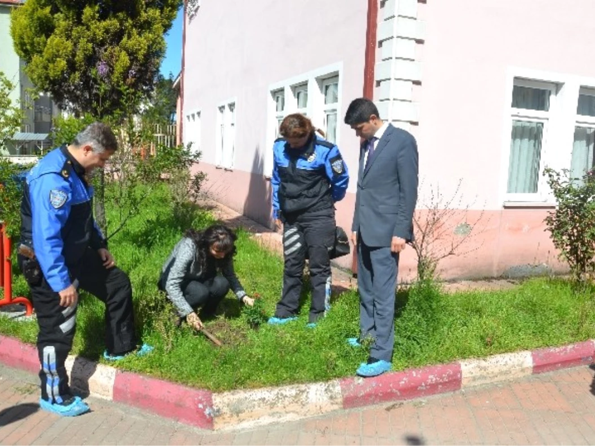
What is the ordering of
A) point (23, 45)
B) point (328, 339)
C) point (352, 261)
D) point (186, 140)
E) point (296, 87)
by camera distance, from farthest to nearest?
point (186, 140), point (23, 45), point (296, 87), point (352, 261), point (328, 339)

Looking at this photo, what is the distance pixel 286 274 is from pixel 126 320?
4.82ft

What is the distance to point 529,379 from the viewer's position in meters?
4.49

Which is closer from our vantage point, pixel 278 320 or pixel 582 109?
pixel 278 320

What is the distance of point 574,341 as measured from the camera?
4875 mm

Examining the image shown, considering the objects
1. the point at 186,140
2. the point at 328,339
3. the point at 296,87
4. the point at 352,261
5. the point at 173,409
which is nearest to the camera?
the point at 173,409

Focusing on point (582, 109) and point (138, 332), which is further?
point (582, 109)

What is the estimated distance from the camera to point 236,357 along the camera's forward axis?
4.05 metres

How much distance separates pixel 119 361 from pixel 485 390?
109 inches

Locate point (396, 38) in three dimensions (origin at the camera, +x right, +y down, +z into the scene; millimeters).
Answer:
(1102, -2065, 6287)

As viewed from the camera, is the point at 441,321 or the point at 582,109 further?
the point at 582,109

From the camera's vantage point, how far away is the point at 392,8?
20.8ft

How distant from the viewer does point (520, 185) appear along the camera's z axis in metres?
7.67

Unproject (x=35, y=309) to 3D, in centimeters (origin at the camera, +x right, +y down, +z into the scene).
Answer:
(-168, 55, 365)

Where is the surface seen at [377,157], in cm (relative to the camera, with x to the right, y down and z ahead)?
(57, -47, 398)

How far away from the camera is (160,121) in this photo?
301 inches

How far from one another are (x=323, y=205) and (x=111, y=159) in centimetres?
367

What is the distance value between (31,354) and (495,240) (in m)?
5.47

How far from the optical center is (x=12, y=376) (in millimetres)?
4341

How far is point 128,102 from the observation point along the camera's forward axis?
23.1 feet

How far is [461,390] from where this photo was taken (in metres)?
4.27

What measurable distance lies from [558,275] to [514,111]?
7.44 ft

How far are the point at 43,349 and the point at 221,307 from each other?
75.9 inches
